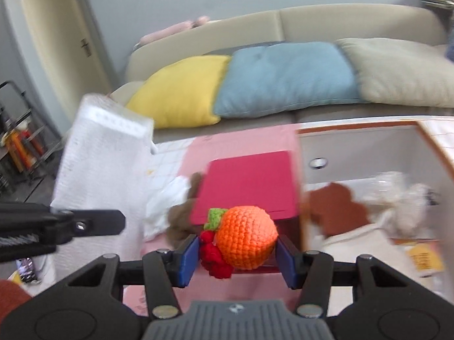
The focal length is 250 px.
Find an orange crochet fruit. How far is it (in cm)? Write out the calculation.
Position in the image: (246, 236)
Opposite edges: (234, 267), (257, 207)
Size in the image = sqrt((257 - 234)**2 + (267 - 207)**2) = 64 px
True size ~ 3.3 cm
Distance = focal length * true size / size in the image = 250 * 3.3 / 64 = 12.9 cm
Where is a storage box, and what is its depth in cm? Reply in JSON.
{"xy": [356, 151], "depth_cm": 36.6}
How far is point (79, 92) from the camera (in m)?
2.24
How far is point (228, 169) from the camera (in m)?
0.32
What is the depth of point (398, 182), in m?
0.30
